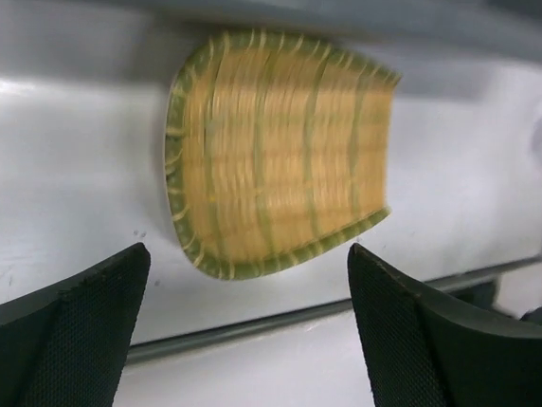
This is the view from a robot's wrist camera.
The estimated depth of the spot at pixel (338, 131) from the camera is 31.0 centimeters.
In this photo, of the spot at pixel (280, 255) and the spot at pixel (280, 34), the more distant one is the spot at pixel (280, 255).
Subtracting the depth of the spot at pixel (481, 316) from that of the spot at pixel (162, 399) gives 20.0 centimeters.
As the crow flies, the spot at pixel (280, 34) to the spot at pixel (230, 92) is 4.9 centimeters.
